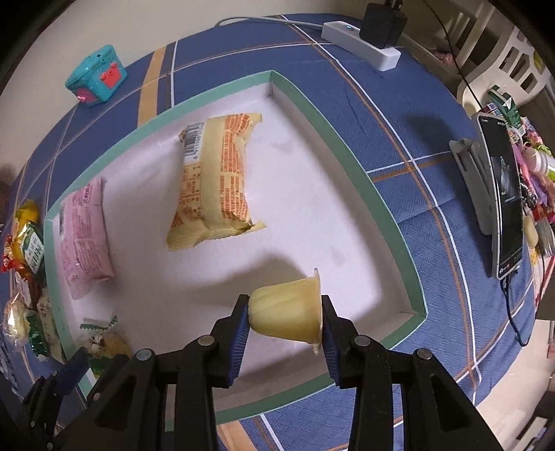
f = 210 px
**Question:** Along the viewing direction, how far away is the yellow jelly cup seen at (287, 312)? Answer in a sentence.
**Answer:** The depth of the yellow jelly cup seen at (287, 312) is 0.097 m.

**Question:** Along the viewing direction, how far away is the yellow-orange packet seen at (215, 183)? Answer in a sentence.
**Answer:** The depth of the yellow-orange packet seen at (215, 183) is 0.110 m.

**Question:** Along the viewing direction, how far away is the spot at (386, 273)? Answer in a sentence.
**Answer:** The depth of the spot at (386, 273) is 0.134 m.

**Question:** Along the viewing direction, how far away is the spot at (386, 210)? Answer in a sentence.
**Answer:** The depth of the spot at (386, 210) is 0.118 m.

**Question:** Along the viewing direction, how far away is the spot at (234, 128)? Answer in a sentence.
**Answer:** The depth of the spot at (234, 128) is 0.119 m.

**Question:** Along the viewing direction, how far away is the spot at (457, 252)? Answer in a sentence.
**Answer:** The depth of the spot at (457, 252) is 0.143 m.

